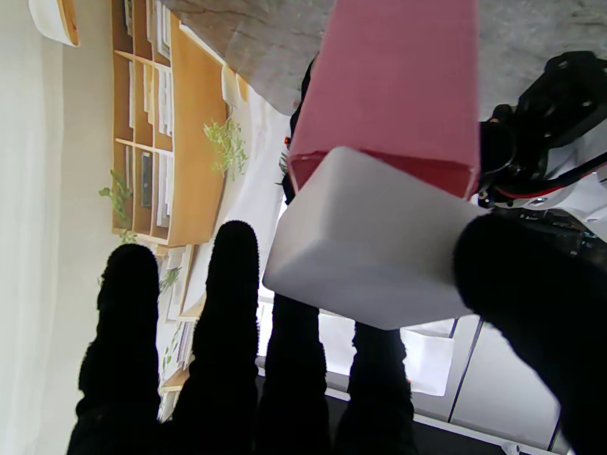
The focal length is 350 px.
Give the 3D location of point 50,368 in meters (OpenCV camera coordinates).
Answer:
(-0.254, 0.142, 0.331)

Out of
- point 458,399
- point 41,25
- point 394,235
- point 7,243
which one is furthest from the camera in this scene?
point 458,399

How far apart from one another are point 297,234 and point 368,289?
0.080 feet

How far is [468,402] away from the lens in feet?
12.603

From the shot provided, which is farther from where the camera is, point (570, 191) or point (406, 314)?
point (570, 191)

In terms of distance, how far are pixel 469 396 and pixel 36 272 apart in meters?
4.473

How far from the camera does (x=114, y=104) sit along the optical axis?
1.350ft

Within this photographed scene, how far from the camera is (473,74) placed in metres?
0.117

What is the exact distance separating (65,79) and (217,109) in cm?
30.9

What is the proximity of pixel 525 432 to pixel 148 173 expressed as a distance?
480.2 centimetres

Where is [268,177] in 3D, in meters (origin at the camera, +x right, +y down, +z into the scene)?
(-0.088, -0.125, 0.856)

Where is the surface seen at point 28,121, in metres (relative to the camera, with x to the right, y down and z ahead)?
(-0.260, -0.100, 0.313)

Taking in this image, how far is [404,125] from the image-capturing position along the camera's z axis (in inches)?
4.36

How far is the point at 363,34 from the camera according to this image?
0.423 ft

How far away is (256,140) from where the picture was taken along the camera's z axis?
0.789m

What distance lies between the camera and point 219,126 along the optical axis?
0.639 m

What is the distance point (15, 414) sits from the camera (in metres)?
0.300

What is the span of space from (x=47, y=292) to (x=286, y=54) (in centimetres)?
48.9

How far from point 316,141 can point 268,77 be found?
0.648 m

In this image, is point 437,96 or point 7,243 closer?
point 437,96

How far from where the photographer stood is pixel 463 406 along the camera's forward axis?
3848mm

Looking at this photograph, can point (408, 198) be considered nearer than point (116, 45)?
Yes

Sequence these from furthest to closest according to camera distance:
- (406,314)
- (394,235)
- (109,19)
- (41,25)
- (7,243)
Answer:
(109,19) → (41,25) → (7,243) → (406,314) → (394,235)
